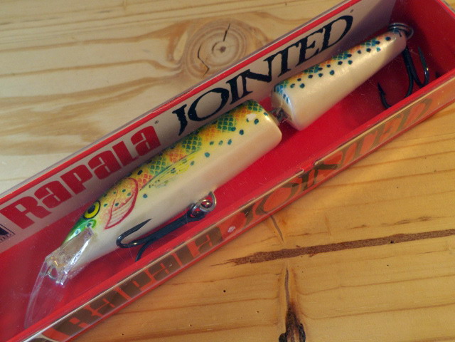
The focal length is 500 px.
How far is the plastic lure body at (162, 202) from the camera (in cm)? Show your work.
Edges: (48, 269), (277, 123)
True span ≈ 8.1 cm
Apparent span = √((277 − 48)² + (269 − 123)²) = 272 px
Depth = focal length × true span / apparent span = 500 × 8.1 / 272 = 14.9 cm
